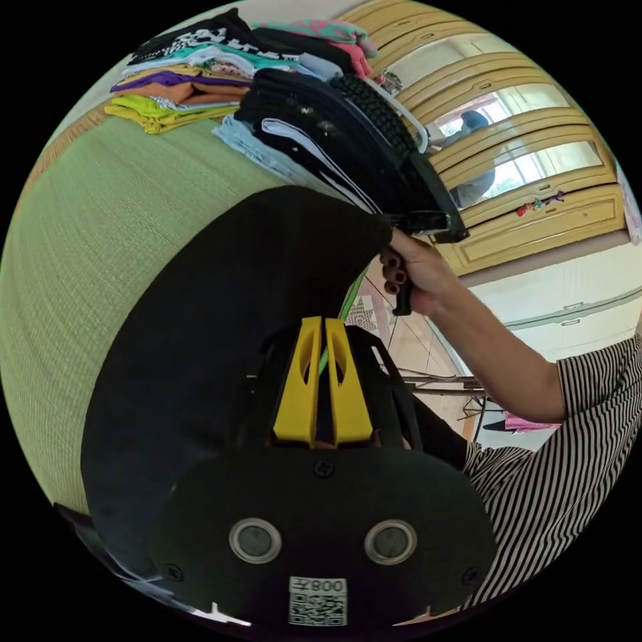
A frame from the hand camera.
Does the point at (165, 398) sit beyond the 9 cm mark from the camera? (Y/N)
Y.
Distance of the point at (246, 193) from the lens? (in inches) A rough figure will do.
10 in, roughly.
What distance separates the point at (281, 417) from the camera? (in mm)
Looks like 67 mm.
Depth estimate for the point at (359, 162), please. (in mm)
240 mm from the camera.
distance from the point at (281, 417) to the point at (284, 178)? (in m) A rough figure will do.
It comes to 0.41 m.
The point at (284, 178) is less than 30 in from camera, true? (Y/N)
Y.
